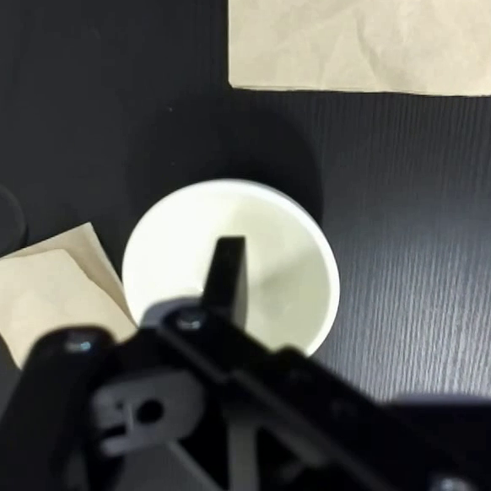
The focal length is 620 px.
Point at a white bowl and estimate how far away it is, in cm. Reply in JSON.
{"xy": [224, 207], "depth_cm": 39.3}
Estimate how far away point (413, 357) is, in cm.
44.0
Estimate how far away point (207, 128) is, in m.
0.40
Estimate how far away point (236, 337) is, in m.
0.11
